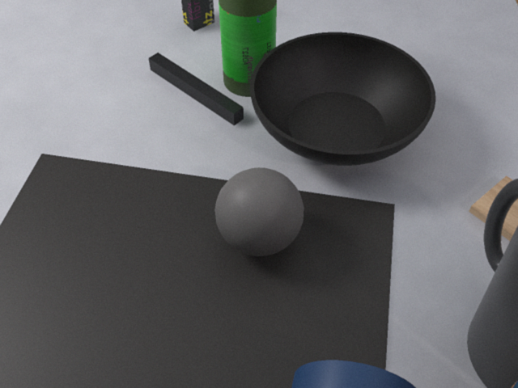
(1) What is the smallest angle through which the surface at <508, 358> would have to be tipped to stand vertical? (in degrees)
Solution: 3°
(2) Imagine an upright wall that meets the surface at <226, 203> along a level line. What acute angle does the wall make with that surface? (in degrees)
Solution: 39°
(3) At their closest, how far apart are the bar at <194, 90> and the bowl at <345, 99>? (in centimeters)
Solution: 2.0 cm
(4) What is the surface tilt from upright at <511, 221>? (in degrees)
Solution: 90°
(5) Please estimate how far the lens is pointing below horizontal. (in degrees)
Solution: 51°
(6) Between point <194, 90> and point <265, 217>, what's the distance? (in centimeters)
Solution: 17.3 cm
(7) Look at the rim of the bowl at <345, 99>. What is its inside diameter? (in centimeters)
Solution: 12.8 cm
